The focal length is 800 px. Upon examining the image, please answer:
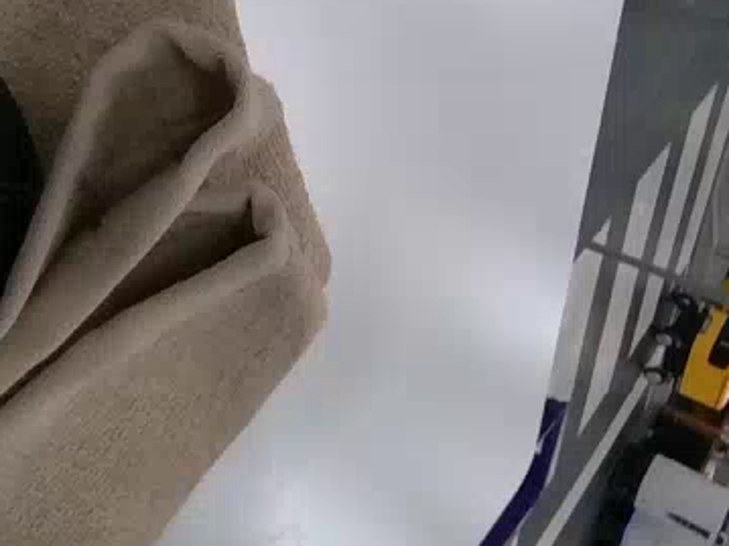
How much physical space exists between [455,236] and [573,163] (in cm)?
18.1

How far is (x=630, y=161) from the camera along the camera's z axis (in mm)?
4327

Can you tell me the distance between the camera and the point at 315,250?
1.161 feet

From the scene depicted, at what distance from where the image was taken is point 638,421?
807.6 centimetres

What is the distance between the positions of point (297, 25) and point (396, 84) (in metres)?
0.09

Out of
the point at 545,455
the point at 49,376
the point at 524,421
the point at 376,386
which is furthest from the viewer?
the point at 545,455

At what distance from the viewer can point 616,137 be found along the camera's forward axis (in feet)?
12.76

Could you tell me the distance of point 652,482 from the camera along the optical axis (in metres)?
8.24

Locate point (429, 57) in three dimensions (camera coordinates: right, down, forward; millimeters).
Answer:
(32, -106, 387)

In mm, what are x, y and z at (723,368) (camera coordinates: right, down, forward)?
(3022, 790, 7047)

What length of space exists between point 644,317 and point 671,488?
8.397 ft

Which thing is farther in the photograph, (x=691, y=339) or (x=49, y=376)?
(x=691, y=339)

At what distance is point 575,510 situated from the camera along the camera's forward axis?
696.2 cm

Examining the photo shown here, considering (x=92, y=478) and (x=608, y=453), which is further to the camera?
(x=608, y=453)

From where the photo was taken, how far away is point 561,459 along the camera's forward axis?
5.71 meters

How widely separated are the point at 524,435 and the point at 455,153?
451 millimetres

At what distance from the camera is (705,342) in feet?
23.28

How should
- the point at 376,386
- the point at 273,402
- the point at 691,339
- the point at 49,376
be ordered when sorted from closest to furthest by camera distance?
the point at 49,376 → the point at 273,402 → the point at 376,386 → the point at 691,339

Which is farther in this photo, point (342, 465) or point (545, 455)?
point (545, 455)

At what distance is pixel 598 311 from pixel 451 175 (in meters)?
4.73

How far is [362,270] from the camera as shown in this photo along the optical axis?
1.376 ft

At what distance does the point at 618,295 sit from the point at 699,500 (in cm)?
382.2

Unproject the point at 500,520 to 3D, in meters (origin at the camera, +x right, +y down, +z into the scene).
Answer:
(0.381, 0.698, 2.372)
